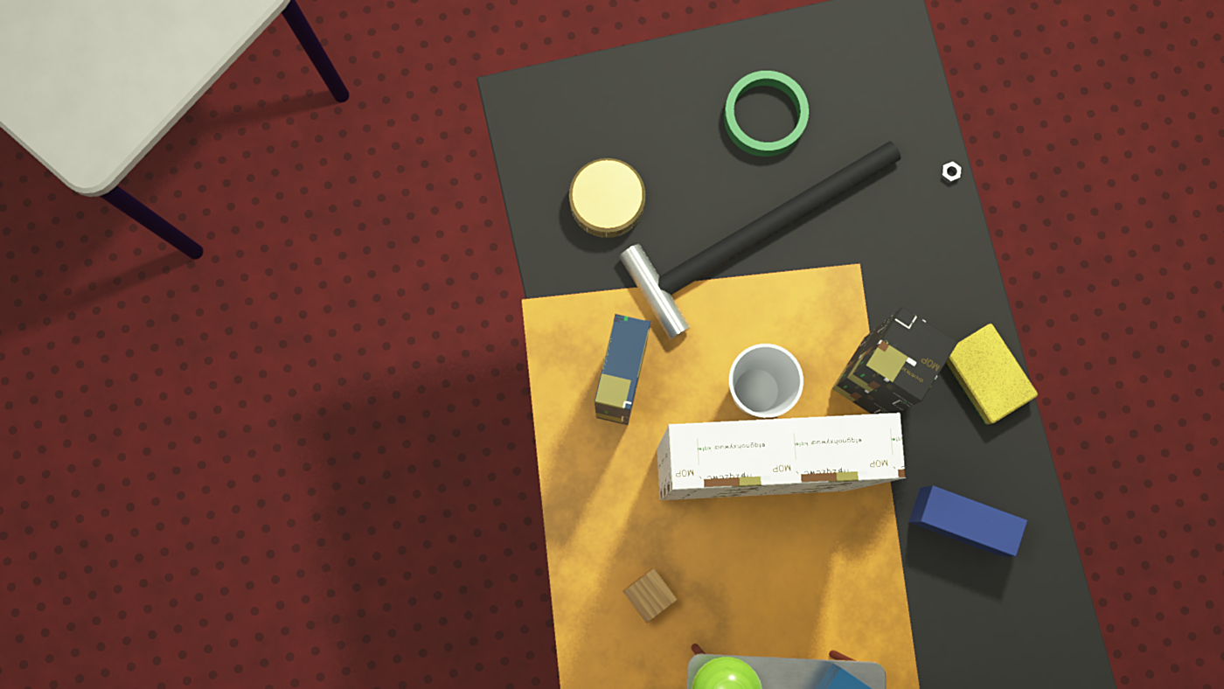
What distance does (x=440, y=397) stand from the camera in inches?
88.39

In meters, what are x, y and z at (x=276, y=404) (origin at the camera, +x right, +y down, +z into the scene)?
(-0.581, 0.104, 2.243)

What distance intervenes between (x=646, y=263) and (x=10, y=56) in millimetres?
1043

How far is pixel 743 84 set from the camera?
1.472 metres

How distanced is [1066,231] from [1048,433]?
1.184 feet

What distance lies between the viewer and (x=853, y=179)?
4.775 feet

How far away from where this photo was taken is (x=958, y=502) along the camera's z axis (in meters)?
1.369

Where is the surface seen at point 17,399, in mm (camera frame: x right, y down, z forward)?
(-1031, 95, 2244)

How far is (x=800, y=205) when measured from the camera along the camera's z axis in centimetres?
144.9

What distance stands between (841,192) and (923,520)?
375 mm

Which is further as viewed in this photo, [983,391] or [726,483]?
[983,391]

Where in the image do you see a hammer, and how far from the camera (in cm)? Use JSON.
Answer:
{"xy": [744, 239], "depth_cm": 144.3}

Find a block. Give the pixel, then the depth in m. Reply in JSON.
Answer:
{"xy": [650, 595], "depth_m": 1.369}

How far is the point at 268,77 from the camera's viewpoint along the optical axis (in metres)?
2.332

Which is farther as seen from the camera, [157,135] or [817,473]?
[157,135]

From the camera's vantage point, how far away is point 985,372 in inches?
55.79

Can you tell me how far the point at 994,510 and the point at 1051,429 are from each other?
94.1 centimetres

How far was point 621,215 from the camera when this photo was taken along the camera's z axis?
1438 millimetres

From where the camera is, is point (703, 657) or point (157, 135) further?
point (157, 135)
